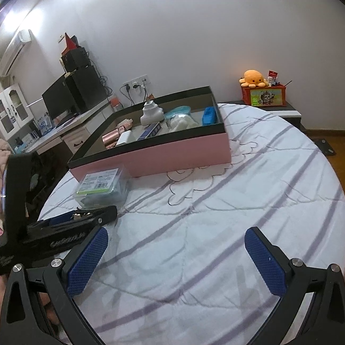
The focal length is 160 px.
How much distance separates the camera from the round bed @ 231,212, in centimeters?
15.8
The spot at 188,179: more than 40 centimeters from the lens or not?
nope
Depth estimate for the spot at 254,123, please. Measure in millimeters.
270
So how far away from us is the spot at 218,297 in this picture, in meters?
0.098
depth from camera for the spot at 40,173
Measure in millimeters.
1486
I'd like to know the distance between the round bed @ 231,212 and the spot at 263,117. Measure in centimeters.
22.8
